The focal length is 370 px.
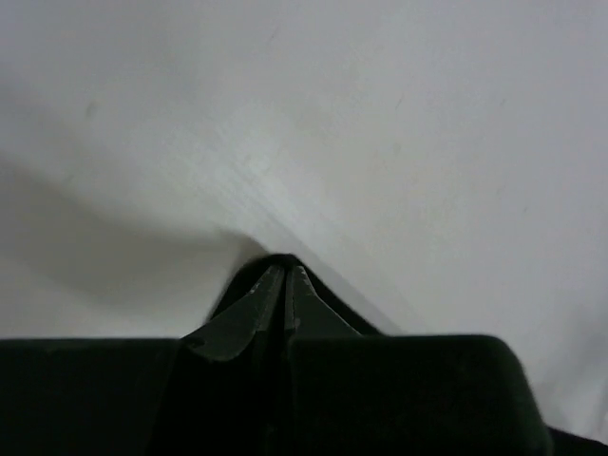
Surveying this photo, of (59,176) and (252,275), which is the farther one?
(252,275)

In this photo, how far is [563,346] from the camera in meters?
0.395

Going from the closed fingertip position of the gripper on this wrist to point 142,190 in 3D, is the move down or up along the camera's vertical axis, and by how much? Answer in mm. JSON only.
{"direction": "up", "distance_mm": 33}

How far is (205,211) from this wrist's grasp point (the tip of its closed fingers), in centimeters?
4.2

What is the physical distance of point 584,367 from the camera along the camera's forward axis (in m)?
0.448

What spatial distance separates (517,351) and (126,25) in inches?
14.95

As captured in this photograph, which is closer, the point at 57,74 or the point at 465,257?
the point at 57,74

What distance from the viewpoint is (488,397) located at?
3.0cm

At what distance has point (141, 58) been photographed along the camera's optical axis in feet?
0.418

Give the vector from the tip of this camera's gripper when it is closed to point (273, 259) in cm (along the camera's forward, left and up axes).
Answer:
(2.5, 0.6, 0.4)

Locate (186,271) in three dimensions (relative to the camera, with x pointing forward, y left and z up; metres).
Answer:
(0.153, 0.046, -0.016)

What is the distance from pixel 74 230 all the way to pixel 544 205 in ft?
1.091

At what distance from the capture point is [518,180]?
0.272 meters

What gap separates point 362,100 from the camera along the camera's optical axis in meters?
0.181

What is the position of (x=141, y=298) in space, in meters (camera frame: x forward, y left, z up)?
(0.146, 0.062, -0.026)

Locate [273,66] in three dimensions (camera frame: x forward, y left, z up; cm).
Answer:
(15.3, 1.0, 6.9)

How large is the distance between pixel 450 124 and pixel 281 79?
0.116m

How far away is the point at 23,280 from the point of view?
0.124 meters

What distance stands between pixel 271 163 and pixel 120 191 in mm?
62

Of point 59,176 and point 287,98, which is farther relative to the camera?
point 287,98

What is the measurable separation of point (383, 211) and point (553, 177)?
0.191 metres

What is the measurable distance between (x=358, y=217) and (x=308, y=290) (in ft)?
0.303

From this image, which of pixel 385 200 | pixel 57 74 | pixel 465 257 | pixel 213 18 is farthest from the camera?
pixel 465 257

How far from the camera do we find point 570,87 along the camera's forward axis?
282mm

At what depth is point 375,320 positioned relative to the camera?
22.3 centimetres

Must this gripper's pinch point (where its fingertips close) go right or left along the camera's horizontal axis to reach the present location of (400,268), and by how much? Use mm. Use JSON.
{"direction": "right", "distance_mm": 67}

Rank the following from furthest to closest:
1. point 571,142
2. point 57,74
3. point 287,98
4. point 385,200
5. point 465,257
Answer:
point 571,142, point 465,257, point 385,200, point 287,98, point 57,74
